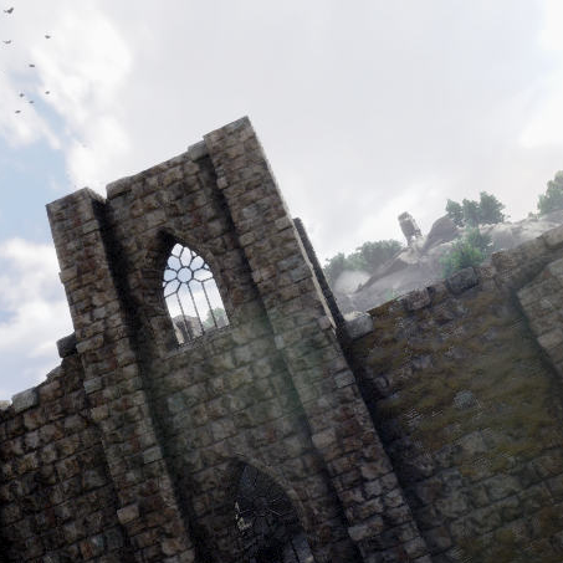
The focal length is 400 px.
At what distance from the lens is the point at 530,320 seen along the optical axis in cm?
805

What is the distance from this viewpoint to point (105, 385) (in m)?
9.88

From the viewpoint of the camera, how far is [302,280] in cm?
940

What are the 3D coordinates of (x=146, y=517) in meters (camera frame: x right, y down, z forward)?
(-2.97, 5.27, 8.99)

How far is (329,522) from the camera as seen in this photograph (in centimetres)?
838

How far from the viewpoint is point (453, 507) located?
790 centimetres

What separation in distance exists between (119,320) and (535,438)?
9.90 m

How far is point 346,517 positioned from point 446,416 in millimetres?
3035

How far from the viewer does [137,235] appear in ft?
36.2

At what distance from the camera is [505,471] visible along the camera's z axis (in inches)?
307

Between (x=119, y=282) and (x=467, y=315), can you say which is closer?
(x=467, y=315)

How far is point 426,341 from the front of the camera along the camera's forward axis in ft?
28.7

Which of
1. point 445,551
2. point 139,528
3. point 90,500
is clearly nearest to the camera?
point 445,551

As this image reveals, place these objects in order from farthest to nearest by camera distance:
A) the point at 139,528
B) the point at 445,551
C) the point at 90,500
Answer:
the point at 90,500, the point at 139,528, the point at 445,551

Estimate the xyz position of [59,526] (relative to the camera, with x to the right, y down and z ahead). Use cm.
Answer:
(-522, 583, 979)

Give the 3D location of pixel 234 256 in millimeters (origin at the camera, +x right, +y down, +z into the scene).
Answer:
(-1146, -601, 10267)

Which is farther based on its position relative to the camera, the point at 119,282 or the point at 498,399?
the point at 119,282

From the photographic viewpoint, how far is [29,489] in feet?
33.3

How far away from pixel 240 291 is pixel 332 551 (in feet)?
20.3

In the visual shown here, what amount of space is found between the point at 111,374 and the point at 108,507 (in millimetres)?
3089

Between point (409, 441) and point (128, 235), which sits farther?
point (128, 235)

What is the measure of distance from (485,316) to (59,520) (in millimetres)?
11081

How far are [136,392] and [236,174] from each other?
19.1 feet
